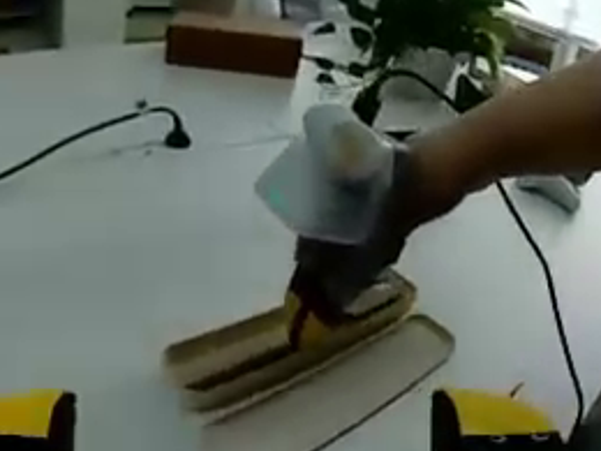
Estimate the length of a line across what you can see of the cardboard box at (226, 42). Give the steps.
Real span ~ 29.7 cm
Opposite edges: (167, 35), (302, 51)
Apparent span = sqrt((302 - 167)**2 + (51 - 35)**2) = 136 px
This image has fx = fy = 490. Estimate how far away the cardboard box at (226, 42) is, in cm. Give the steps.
Distance = focal length * real span / apparent span = 490 * 29.7 / 136 = 107.0 cm
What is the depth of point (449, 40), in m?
1.004
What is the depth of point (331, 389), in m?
0.347
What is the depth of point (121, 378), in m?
0.327
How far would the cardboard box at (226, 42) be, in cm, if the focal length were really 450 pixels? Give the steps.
Distance = focal length * real span / apparent span = 450 * 29.7 / 136 = 98.3 cm
